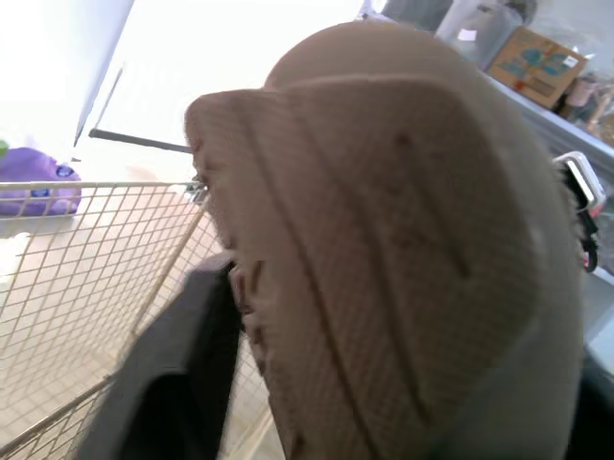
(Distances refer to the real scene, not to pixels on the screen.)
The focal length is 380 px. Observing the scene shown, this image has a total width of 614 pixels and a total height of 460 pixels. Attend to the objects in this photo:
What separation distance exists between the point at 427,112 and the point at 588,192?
28.9 centimetres

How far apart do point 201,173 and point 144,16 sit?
3.649ft

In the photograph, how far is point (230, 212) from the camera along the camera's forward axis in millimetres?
69

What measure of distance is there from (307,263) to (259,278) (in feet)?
0.035

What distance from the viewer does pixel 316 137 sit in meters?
0.061

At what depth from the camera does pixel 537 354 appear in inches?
2.33

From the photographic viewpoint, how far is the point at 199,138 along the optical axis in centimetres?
7.1

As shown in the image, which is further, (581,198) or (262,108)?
(581,198)

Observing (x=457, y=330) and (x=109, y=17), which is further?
(x=109, y=17)

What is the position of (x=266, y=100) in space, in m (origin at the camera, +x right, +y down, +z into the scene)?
(-0.007, -0.022, 0.065)

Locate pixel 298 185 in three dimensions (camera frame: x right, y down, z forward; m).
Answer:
(-0.002, -0.007, 0.062)

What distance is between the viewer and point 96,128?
3.454 feet

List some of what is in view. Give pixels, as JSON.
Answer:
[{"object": "ridged sole", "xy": [384, 269]}]

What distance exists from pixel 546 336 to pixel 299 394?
42 millimetres

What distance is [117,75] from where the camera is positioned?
39.66 inches

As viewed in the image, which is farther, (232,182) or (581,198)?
(581,198)

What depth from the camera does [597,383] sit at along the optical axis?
64mm

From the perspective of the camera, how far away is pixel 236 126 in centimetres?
6.7
